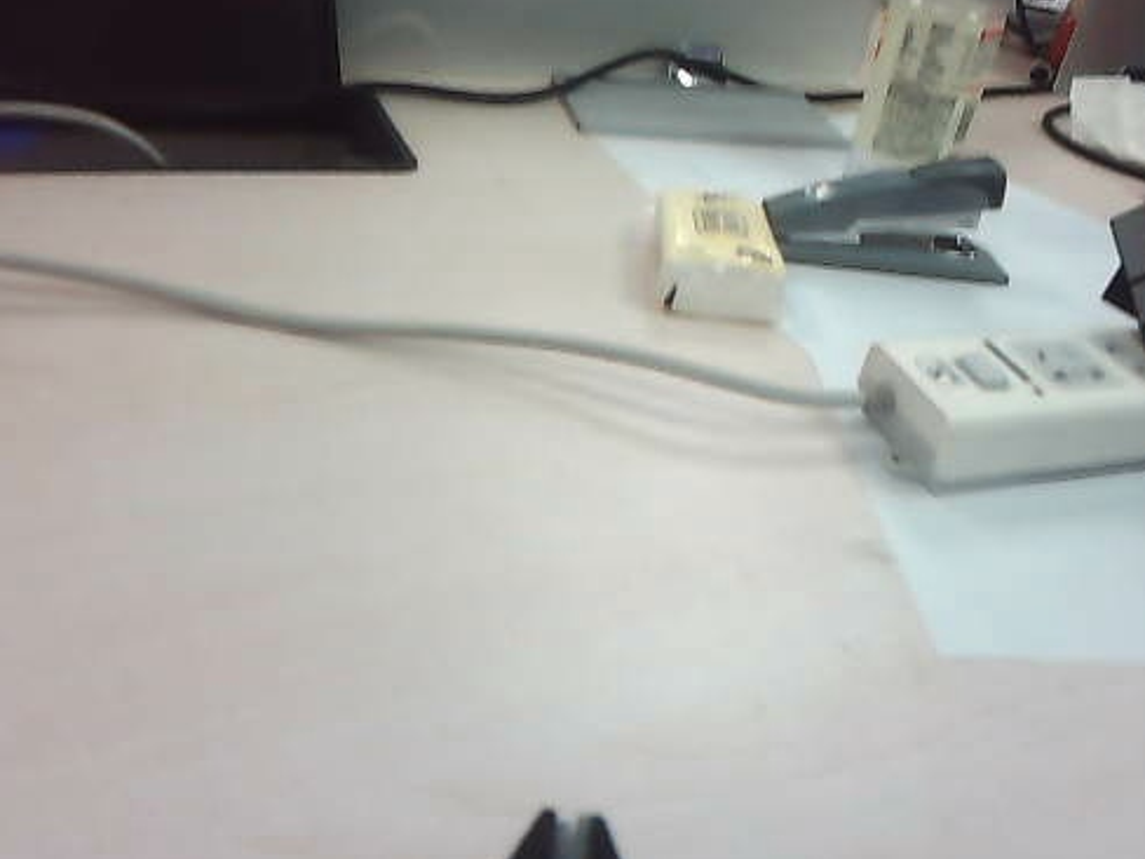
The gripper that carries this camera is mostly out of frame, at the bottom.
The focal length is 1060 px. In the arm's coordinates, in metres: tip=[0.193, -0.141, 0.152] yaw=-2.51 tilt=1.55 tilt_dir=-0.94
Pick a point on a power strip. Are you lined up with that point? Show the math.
Power strip: pixel (970, 409)
Spot straight below the gripper: below the image
Error right in the image ≈ 0.125 m
Error up in the image ≈ 0.263 m
Image right, in the arm's axes = (cos(yaw), sin(yaw)) = (cos(-2.51), sin(-2.51)) = (-0.807, -0.590)
Image up, in the arm's axes = (-sin(yaw), cos(yaw)) = (0.590, -0.807)
Move = error right × image right + error up × image up = 0.125 × (-0.807, -0.590) + 0.263 × (0.590, -0.807) = (0.054, -0.286) m
Goal = tip + move = (0.193, -0.141) + (0.054, -0.286) = (0.247, -0.427) m
Length of the move = √(0.054² + (-0.286)²) = 0.291 m
Lined up (within 0.02 m)? 0.291 ≥ 0.02, so no
